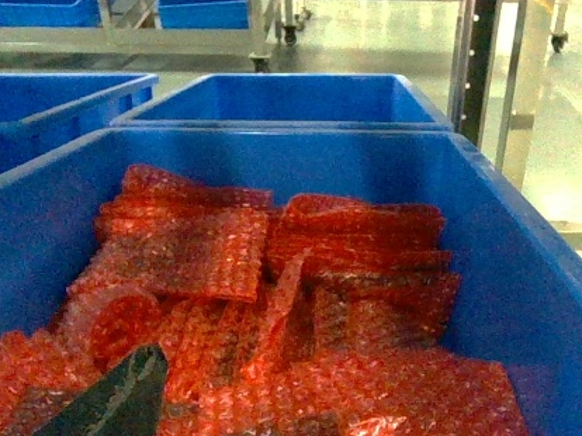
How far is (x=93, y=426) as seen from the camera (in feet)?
0.253

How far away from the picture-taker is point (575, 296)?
8.82 inches

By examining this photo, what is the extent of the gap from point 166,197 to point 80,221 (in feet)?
0.247

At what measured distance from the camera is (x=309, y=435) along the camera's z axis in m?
0.253

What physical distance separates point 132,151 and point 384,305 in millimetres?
287

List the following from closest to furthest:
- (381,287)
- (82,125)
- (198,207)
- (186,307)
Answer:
(186,307)
(381,287)
(198,207)
(82,125)

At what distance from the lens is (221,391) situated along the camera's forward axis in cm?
29.8

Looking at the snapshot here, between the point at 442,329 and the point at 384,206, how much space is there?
4.51 inches

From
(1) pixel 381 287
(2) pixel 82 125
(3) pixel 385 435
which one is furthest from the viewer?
(2) pixel 82 125

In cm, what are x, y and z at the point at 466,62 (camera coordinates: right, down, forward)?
(24.7, -22.0, 78.8)

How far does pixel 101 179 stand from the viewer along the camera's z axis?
52.0 cm

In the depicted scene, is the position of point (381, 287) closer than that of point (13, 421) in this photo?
No

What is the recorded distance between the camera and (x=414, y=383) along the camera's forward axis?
0.274 m

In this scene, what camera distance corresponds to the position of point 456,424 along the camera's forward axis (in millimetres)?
248

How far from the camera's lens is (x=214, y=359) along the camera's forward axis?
0.340 meters

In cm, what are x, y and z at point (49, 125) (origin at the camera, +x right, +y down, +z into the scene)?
(-26.4, -10.1, 64.9)

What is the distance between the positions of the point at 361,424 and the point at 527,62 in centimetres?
66.0

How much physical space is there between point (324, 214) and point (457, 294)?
0.125m

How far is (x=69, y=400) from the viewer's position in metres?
0.275

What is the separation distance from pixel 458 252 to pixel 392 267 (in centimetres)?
5.4

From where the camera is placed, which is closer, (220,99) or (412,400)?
(412,400)

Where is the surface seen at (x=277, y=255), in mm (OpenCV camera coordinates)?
(-10, 30, 447)

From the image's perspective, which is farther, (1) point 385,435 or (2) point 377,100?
(2) point 377,100
